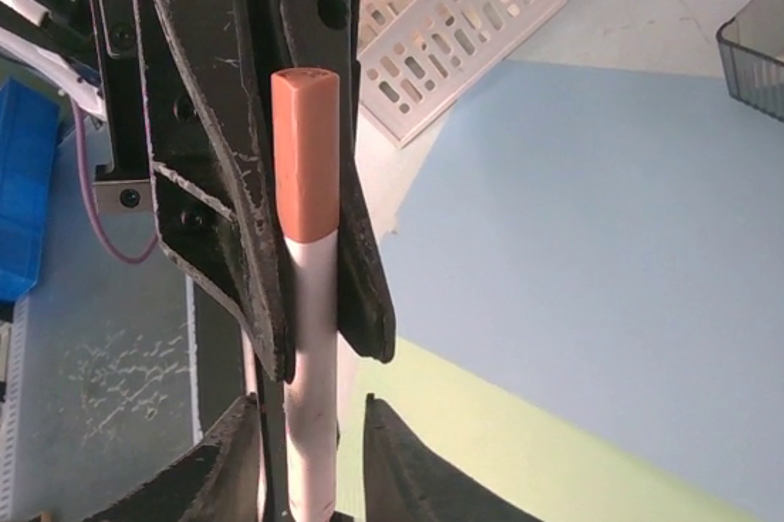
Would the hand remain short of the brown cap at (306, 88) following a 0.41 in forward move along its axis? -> yes
